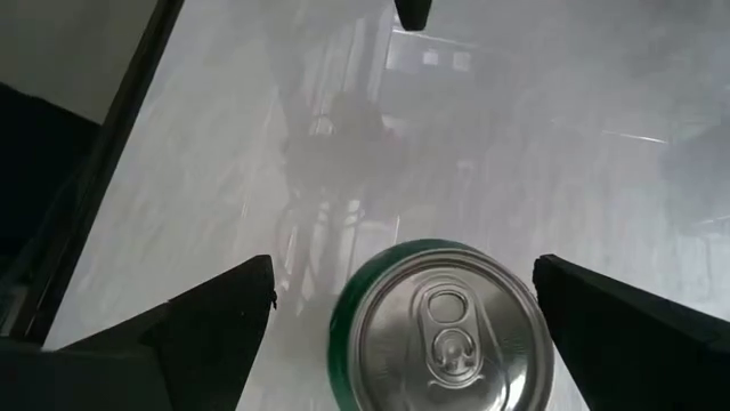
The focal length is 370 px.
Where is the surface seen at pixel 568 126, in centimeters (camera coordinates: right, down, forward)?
(14.1, -5.8, 26.4)

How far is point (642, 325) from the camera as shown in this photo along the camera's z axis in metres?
0.07

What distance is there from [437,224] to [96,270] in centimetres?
20.2

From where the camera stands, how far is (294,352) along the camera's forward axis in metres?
0.21

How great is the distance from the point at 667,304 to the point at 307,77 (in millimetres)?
239

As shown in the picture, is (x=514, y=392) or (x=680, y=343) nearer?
(x=680, y=343)

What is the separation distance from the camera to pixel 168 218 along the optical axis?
22.2 centimetres

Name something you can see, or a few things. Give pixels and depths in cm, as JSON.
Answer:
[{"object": "lone green soda can", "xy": [439, 332], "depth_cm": 10.8}]

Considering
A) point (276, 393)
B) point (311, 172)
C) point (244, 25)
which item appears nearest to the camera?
point (276, 393)

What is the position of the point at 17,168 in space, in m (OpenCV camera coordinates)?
(-0.215, -0.023, 0.222)

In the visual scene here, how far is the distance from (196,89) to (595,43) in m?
0.30

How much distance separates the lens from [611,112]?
27.1 cm

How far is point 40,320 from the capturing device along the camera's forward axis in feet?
0.65

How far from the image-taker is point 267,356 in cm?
20.5

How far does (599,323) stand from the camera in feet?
0.26

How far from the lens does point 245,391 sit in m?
0.20

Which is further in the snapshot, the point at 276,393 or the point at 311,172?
the point at 311,172

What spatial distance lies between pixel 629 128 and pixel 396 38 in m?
0.18
